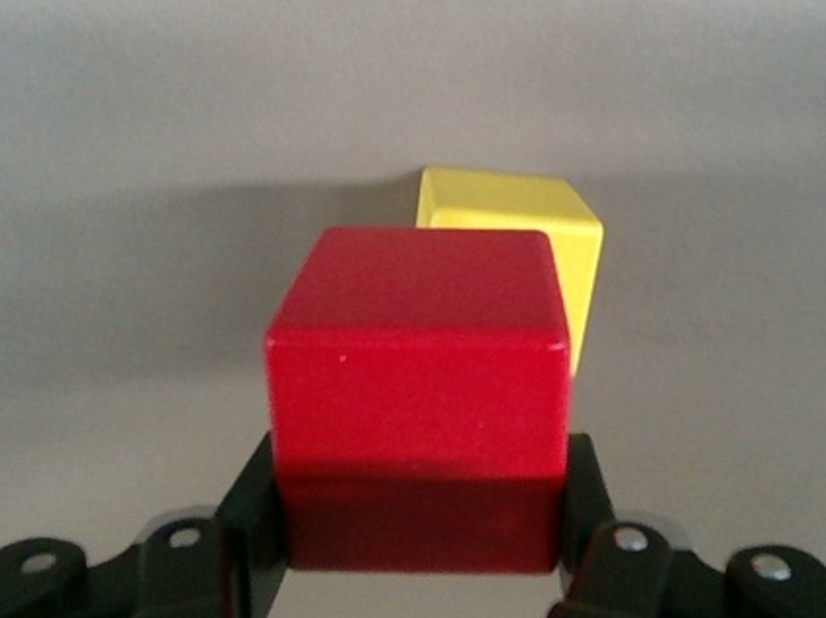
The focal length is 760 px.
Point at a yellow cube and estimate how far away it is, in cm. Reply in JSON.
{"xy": [518, 201], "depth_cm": 23.0}
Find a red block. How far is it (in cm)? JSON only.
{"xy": [414, 385], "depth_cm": 12.3}
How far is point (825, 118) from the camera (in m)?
0.264
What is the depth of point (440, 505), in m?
0.129
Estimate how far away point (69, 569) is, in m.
0.108
